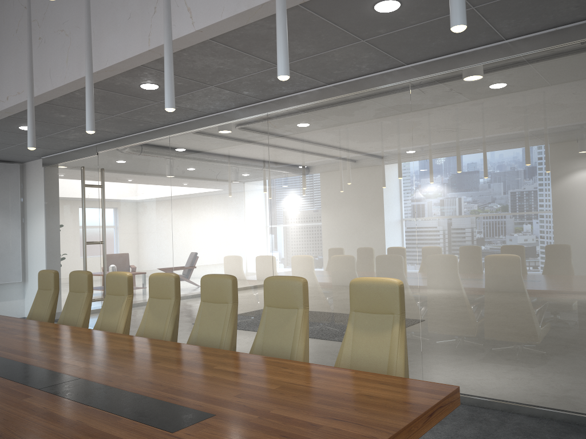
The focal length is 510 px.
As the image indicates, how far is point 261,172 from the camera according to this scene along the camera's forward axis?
22.0ft

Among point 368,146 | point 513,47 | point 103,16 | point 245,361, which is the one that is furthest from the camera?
point 368,146

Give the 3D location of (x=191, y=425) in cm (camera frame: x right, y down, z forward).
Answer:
(-46, 94, 230)

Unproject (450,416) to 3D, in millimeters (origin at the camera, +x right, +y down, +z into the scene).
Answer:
(1469, 1837, 4728)

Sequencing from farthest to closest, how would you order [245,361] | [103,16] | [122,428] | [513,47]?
[103,16] > [513,47] > [245,361] > [122,428]

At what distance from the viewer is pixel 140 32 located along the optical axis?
15.5ft

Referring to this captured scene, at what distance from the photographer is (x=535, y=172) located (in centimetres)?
465

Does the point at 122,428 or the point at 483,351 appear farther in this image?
the point at 483,351

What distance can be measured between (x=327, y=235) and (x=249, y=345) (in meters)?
1.96

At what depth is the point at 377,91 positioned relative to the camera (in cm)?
565

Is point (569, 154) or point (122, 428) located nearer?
point (122, 428)

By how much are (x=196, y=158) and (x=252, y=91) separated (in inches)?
69.6

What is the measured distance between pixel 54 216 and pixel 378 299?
8307 millimetres

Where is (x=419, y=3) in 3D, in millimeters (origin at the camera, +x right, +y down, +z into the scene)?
(980, -1675, 3925)

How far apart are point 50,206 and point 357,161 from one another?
7076 millimetres

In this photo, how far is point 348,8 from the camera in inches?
157

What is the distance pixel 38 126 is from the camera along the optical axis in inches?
297

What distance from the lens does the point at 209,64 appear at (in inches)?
202

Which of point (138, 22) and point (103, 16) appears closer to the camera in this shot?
point (138, 22)

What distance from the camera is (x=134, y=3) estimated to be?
15.7ft

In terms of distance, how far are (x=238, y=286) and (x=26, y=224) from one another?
6322 millimetres

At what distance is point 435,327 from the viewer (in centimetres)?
523

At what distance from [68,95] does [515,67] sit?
4914 millimetres
